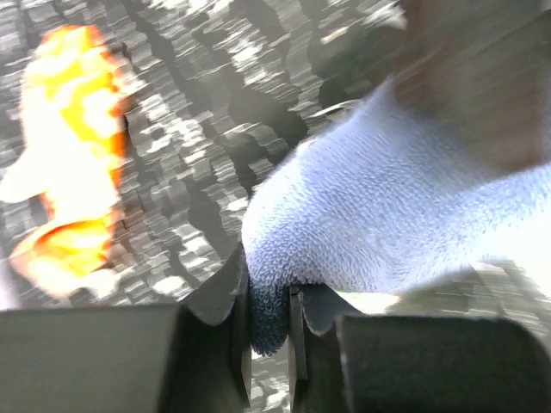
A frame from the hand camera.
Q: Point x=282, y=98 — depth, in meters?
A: 0.287 meters
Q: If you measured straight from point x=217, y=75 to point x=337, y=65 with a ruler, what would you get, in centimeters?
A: 11.9 centimeters
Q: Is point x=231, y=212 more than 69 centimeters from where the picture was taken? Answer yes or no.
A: no
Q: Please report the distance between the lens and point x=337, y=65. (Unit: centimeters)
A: 26.3 centimeters
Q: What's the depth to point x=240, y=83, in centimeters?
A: 30.6 centimeters
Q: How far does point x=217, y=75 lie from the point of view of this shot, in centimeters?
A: 31.8 centimeters
